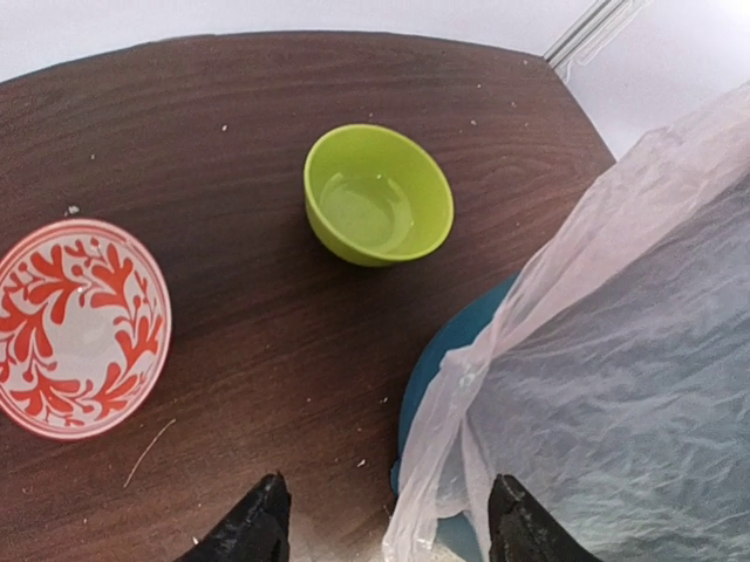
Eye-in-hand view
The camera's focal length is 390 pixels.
Operator: Does the lime-green bowl at [379, 199] lie closer than 20 centimeters to the tips of the claw? Yes or no?
Robot: No
Operator: If the hand keeps moving straight where it points, how far until the fingertips are level with the red patterned bowl at [84, 299], in cm?
Robot: 10.8
Operator: To aim at the red patterned bowl at [84, 299], where should the TCP go, across and up or down, in cm? Use signs: + is right and down.
Robot: -18.4, -0.4
